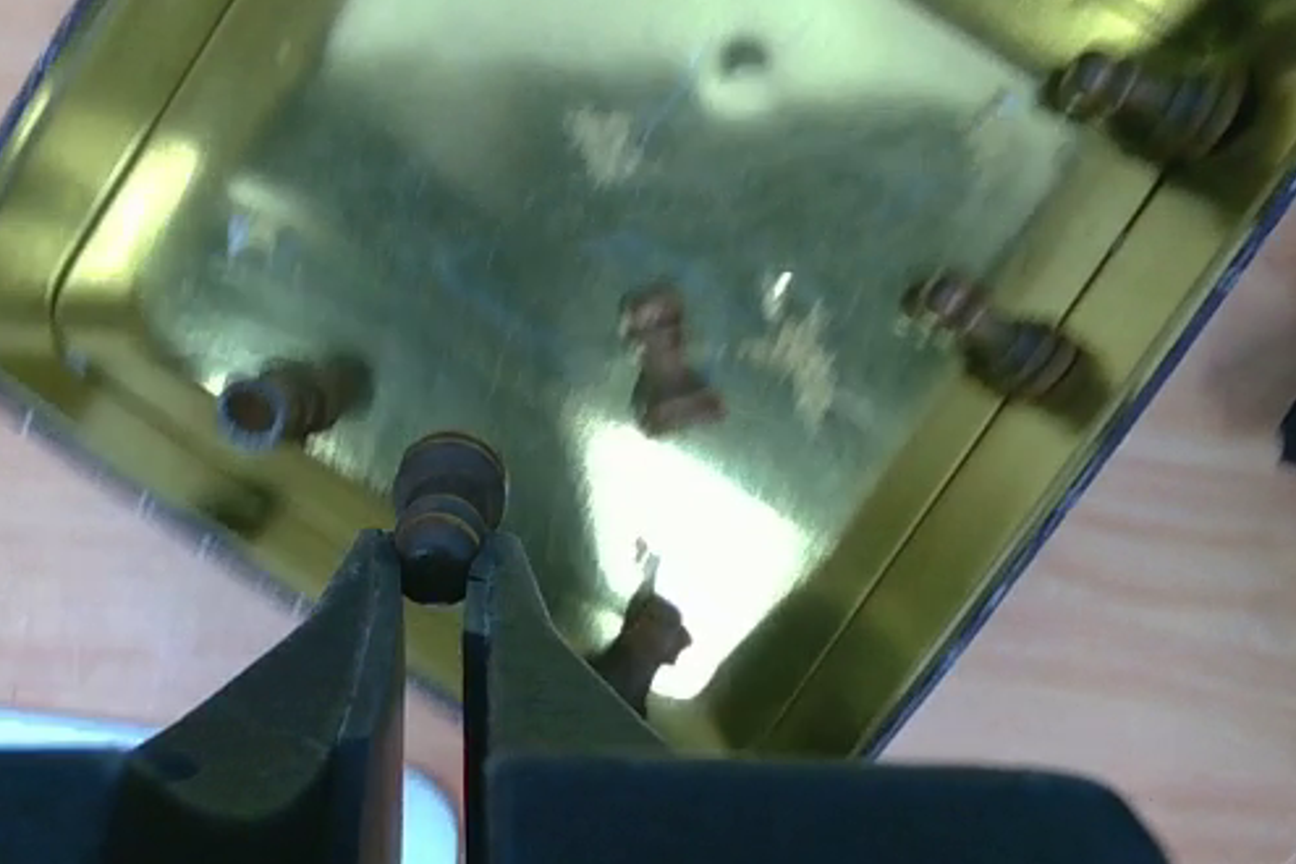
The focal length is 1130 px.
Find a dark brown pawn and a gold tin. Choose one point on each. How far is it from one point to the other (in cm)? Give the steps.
Dark brown pawn: pixel (674, 399), depth ≈ 20.9 cm
Gold tin: pixel (511, 58), depth ≈ 22.0 cm
Gap in the image plane ≈ 7.3 cm
Depth gap = 22.0 - 20.9 = 1.1 cm
Straight-line distance = sqrt(gap in the image plane^2 + depth gap^2) = sqrt(7.3^2 + 1.1^2) = 7.4 cm
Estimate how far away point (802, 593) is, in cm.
22.4
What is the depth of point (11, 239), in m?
0.191
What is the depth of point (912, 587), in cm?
20.3
